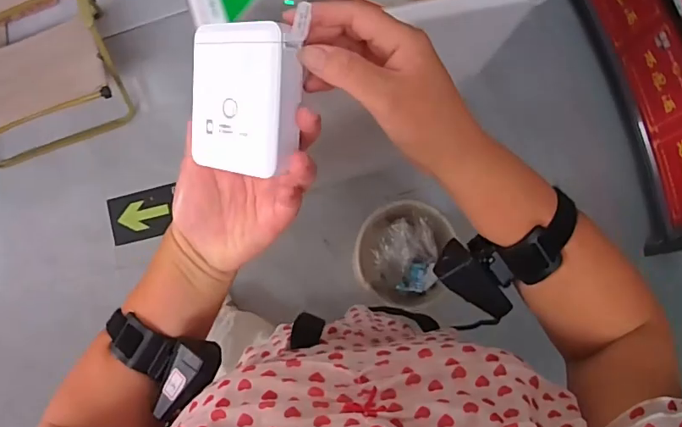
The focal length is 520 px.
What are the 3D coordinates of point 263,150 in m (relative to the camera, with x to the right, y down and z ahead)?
(-0.048, -0.039, 0.316)

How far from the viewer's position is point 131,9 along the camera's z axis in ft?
4.275

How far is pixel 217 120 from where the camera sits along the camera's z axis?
12.99 inches

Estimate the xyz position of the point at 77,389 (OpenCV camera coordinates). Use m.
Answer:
(-0.194, 0.140, 0.346)

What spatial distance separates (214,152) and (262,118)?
49mm

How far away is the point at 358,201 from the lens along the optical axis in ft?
4.743

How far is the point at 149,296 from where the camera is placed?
1.222ft

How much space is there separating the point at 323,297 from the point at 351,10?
1009mm

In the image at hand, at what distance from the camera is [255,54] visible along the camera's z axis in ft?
0.997

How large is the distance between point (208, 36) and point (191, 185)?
108 mm

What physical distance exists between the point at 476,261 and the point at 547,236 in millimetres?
54

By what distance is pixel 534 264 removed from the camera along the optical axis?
1.122ft

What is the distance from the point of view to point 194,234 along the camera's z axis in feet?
1.221

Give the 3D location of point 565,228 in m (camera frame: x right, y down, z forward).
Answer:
(0.158, 0.011, 0.335)

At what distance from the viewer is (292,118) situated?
0.316 meters

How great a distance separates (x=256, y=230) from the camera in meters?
0.370
